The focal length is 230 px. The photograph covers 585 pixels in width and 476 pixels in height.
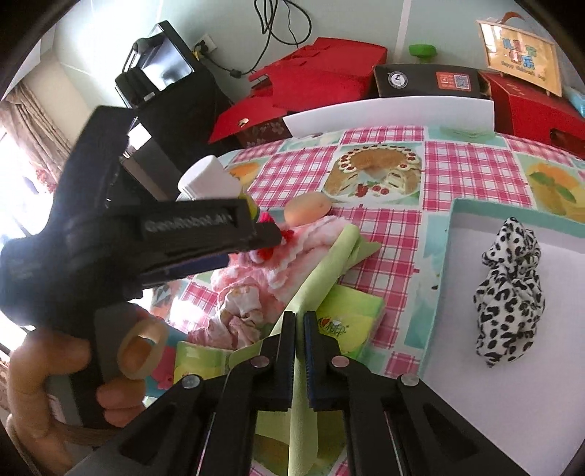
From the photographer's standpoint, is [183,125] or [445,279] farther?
[183,125]

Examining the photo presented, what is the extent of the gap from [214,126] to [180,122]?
0.12m

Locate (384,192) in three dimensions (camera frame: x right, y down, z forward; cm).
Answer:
(8.9, -6.7, 21.0)

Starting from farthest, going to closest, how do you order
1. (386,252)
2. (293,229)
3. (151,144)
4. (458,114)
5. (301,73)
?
1. (151,144)
2. (301,73)
3. (458,114)
4. (293,229)
5. (386,252)

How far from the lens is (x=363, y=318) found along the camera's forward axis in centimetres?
12.8

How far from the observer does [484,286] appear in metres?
0.09

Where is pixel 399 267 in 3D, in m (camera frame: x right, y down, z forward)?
(0.079, 0.007, 0.160)

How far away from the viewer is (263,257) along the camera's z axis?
0.17m

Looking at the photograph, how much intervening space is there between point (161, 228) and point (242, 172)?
342mm

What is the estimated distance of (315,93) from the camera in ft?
1.10

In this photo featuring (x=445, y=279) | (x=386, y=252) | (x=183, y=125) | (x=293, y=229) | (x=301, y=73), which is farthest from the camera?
(x=183, y=125)

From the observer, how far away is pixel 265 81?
1.648 feet

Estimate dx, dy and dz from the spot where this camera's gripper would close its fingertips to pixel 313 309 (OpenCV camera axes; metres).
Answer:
(0.009, -0.006, 0.002)

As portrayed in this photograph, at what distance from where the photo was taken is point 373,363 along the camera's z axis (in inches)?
5.06

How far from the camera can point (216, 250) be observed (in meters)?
0.10

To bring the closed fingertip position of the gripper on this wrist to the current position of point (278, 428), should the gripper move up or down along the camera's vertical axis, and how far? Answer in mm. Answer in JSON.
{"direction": "down", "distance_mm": 55}

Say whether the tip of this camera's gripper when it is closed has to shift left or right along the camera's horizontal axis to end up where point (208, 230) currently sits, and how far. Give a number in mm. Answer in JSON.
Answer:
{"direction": "left", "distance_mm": 36}

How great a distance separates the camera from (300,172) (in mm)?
296

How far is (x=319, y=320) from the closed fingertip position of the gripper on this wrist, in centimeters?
1.6

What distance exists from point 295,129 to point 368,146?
0.22m

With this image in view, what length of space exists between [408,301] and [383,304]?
0.086 ft

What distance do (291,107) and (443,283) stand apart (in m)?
0.43

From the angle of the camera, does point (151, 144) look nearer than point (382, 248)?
No

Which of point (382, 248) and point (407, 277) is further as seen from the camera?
point (382, 248)

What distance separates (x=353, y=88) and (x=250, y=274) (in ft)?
1.14

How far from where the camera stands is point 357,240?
0.550 feet

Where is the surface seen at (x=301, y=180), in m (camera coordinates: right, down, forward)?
(0.007, -0.103, 0.285)
